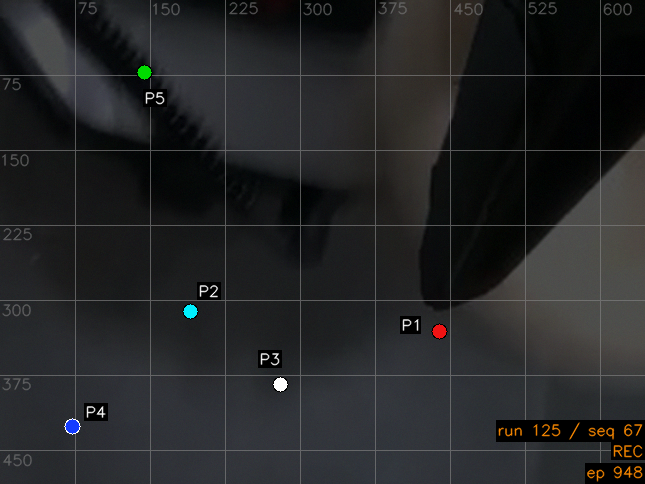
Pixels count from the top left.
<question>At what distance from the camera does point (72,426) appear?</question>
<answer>approximately 68.7 cm</answer>
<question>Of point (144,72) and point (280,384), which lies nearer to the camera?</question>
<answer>point (144,72)</answer>
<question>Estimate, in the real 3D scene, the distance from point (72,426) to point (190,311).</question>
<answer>approximately 15.0 cm</answer>
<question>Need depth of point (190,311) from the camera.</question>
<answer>approximately 75.2 cm</answer>
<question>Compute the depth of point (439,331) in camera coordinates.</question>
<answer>approximately 86.4 cm</answer>
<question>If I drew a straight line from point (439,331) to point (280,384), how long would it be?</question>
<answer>approximately 18.0 cm</answer>
